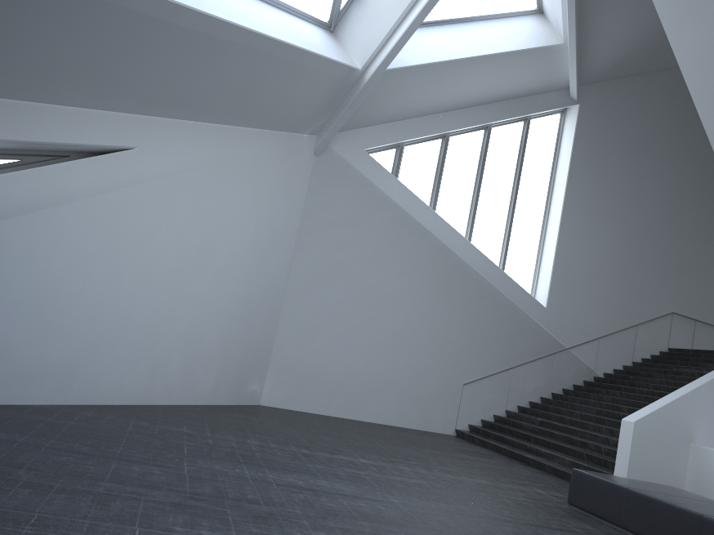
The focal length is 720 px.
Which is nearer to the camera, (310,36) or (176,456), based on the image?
(176,456)

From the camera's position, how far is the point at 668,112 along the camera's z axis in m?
22.1

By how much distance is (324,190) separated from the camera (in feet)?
53.3

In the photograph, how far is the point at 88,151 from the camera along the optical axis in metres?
10.1

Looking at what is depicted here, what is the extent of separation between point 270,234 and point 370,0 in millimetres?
4940

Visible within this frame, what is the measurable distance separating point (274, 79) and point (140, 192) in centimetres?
328

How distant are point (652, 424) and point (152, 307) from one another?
26.9 ft

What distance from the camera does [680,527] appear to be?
7.09 meters

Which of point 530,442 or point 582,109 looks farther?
point 582,109

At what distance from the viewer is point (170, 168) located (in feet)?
36.4

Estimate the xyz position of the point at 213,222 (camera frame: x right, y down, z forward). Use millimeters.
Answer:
(-2467, -775, 12493)

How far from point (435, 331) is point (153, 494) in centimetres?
1245

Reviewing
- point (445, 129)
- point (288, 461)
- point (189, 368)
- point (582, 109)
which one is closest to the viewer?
point (288, 461)

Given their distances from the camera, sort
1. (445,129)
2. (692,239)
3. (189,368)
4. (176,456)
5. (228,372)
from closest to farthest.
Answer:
(176,456) < (189,368) < (228,372) < (445,129) < (692,239)

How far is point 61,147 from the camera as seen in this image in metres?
9.38

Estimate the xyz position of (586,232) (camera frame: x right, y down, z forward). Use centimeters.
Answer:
(646, -99, 2032)

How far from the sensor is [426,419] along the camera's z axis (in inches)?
691

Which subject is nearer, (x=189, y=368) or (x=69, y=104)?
(x=69, y=104)

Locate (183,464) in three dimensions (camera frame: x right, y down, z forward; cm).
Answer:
(-172, 195, 724)

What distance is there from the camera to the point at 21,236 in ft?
27.9

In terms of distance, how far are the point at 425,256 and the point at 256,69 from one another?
7412 mm

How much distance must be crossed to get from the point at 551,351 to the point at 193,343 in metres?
10.8

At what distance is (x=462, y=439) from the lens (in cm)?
1716
